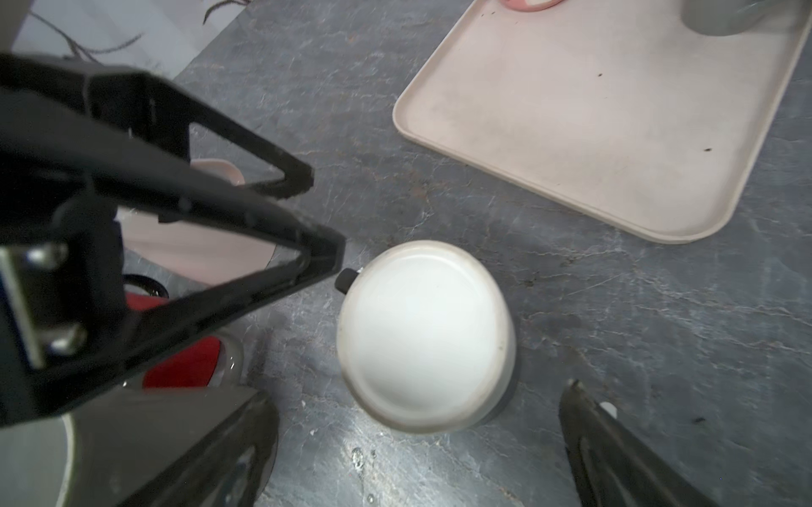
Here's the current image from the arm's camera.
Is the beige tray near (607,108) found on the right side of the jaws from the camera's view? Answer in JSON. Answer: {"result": true}
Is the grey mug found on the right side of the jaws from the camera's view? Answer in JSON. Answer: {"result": true}
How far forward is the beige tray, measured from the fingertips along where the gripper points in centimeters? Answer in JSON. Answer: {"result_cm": 19.6}
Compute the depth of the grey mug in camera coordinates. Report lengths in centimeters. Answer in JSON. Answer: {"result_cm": 22.9}
